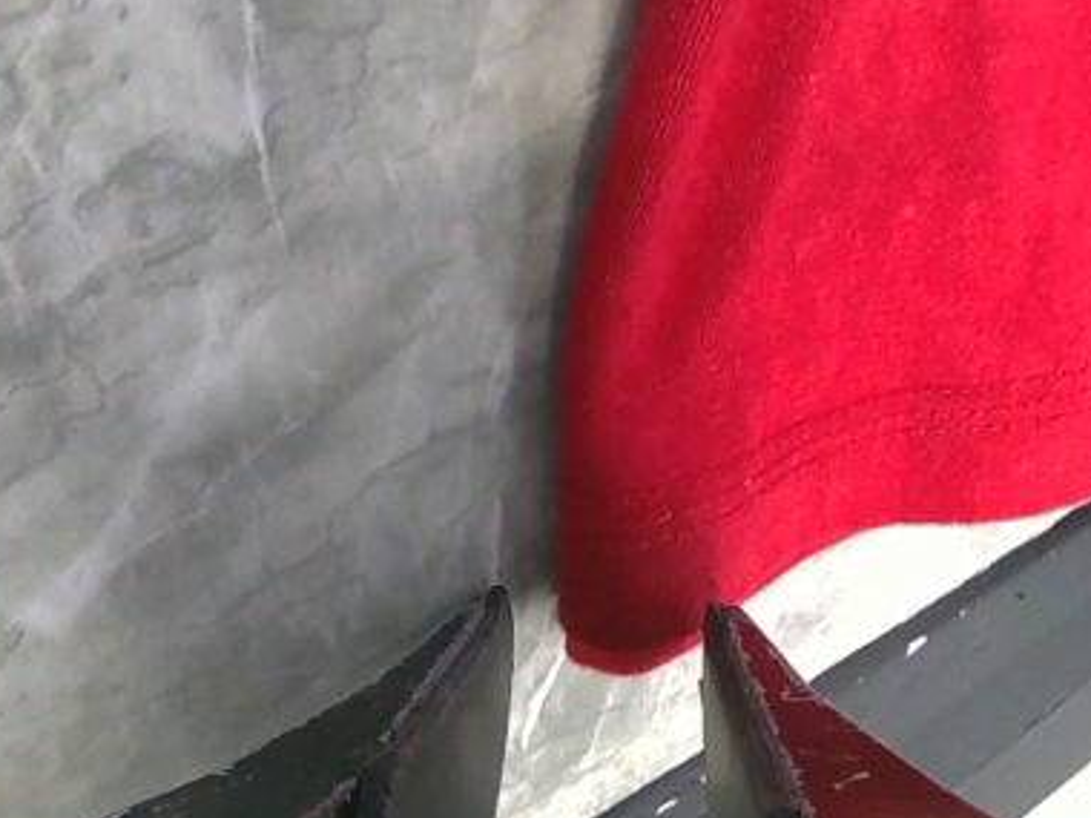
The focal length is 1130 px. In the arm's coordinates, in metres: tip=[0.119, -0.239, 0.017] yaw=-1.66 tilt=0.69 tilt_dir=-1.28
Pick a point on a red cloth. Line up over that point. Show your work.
Red cloth: pixel (1057, 121)
Where the gripper would land: (599, 619)
Offset right in the image: about 0.077 m
Offset up in the image: about 0.052 m
Image right, in the arm's axes = (cos(yaw), sin(yaw)) = (cos(-1.66), sin(-1.66)) = (-0.089, -0.996)
Image up, in the arm's axes = (-sin(yaw), cos(yaw)) = (0.996, -0.089)
Move = offset right * image right + offset up * image up = 0.077 * (-0.089, -0.996) + 0.052 * (0.996, -0.089) = (0.045, -0.081) m
Target = tip + move = (0.119, -0.239) + (0.045, -0.081) = (0.164, -0.320) m
Length of the move = sqrt(0.045^2 + (-0.081)^2) = 0.093 m
Already lined up (within 0.02 m)? 0.093 >= 0.02, so no
